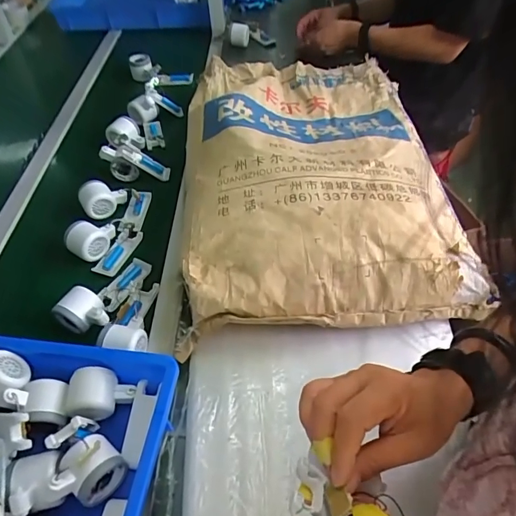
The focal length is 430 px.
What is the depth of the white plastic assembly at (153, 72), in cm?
116.6
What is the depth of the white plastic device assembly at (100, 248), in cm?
74.2
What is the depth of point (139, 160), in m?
0.86
